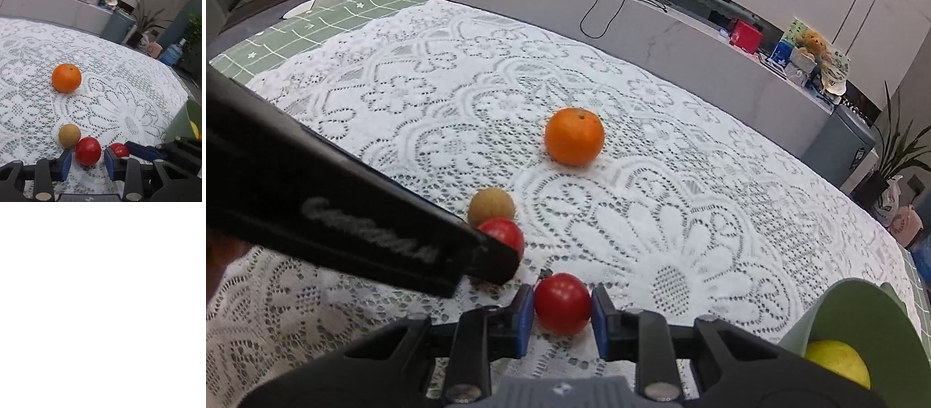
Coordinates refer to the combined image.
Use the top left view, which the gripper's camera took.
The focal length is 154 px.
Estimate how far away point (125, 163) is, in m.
0.105
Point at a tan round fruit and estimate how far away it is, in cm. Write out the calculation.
Pixel: (69, 135)
Endpoints: (58, 137), (81, 135)
Apparent size = sqrt((81 - 58)**2 + (137 - 135)**2) = 23 px
Real size ~ 2.6 cm
Depth = focal length * real size / apparent size = 154 * 2.6 / 23 = 17.4 cm
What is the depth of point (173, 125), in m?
0.236
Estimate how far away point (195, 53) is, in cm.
218.8
